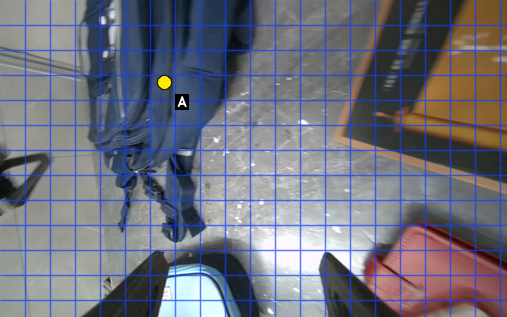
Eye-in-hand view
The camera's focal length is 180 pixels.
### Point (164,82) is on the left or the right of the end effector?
left

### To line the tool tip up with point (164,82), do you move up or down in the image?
up

